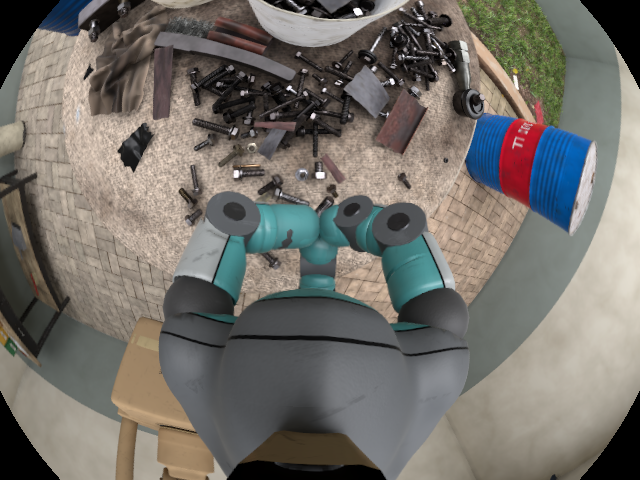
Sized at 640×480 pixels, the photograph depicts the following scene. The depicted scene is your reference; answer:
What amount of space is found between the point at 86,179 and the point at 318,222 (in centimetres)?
31.8

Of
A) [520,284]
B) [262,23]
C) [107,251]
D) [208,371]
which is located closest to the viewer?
[208,371]

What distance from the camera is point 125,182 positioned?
173 mm

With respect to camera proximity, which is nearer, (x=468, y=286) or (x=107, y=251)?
(x=107, y=251)

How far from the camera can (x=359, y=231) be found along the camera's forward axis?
0.301ft

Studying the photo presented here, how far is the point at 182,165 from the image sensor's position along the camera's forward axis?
18.6cm

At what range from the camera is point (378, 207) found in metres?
0.09

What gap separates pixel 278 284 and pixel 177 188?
183 mm

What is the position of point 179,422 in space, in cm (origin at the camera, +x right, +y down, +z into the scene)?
(-30.4, 39.4, 26.5)

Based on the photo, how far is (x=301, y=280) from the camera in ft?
0.41

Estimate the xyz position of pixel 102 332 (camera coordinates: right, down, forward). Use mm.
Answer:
(-2552, 1085, 1378)

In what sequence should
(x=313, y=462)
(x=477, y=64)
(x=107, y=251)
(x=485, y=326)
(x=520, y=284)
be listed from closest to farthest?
(x=313, y=462) → (x=477, y=64) → (x=107, y=251) → (x=520, y=284) → (x=485, y=326)

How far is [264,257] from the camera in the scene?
25.4 cm

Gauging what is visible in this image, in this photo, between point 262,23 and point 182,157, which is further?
point 182,157

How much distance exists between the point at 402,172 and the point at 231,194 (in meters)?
0.22

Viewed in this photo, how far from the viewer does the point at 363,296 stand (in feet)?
5.51

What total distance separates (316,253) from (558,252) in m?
2.83

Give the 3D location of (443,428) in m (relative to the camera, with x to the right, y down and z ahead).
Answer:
(1.702, 2.597, 1.749)

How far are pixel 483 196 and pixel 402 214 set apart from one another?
6.399 feet

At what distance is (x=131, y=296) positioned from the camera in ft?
4.08

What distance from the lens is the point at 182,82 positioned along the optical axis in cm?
14.1

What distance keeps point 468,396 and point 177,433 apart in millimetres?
3211

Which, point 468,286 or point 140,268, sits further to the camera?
point 468,286
